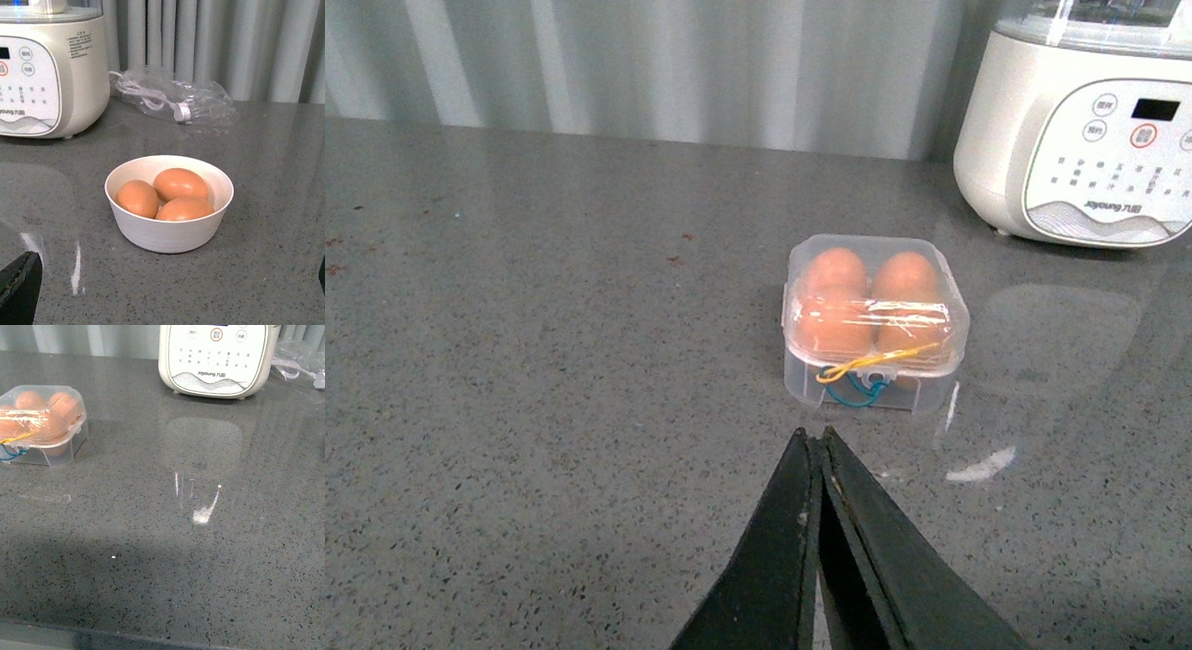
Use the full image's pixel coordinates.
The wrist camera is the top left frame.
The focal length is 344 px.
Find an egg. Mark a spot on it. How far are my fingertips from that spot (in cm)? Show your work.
Where the fingertips would meet: pixel (173, 261), depth ~ 10.0 cm
Egg: pixel (181, 184), depth ~ 34.2 cm
Ahead = object depth - fingertip depth = 34.2 - 10.0 = 24.2 cm
Right of the fingertips ~ 2.7 cm
Down from the fingertips ~ -2.3 cm
Distance = sqrt(ahead**2 + right**2 + down**2) = sqrt(24.2**2 + 2.7**2 + (-2.3)**2) = 24.5 cm
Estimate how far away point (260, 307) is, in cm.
25.9
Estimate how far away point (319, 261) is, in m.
0.30
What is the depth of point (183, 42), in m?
0.67
